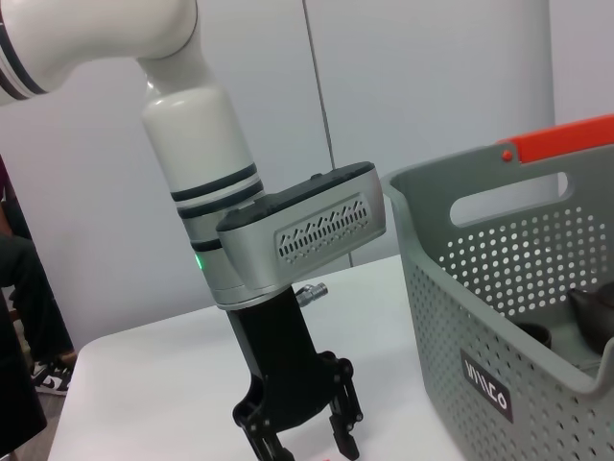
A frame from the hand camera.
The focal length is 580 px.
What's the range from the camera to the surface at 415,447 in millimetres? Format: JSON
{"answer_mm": 446}

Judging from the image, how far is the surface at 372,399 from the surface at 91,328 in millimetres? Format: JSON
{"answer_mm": 448}

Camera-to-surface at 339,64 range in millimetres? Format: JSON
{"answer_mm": 743}

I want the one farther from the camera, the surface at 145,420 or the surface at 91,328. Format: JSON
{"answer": "surface at 91,328"}

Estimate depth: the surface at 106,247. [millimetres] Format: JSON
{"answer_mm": 759}

